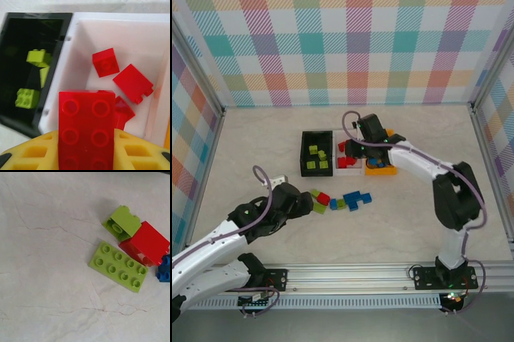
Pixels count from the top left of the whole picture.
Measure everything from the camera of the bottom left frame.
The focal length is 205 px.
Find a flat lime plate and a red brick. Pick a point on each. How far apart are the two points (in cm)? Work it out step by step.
Flat lime plate: at (118, 266), depth ~ 22.5 cm
Red brick: at (145, 243), depth ~ 21.5 cm
Gap across the image ~ 3.7 cm
Depth gap = 22.5 - 21.5 = 1.0 cm
Total distance = sqrt(gap across the image**2 + depth gap**2) = sqrt(3.7**2 + 1.0**2) = 3.8 cm
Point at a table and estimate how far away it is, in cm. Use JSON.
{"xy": [2, 213], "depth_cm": 21.7}
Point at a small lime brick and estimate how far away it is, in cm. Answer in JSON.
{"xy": [121, 221], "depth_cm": 21.4}
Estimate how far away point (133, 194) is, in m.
0.26
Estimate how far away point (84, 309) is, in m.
0.22
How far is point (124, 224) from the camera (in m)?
0.21
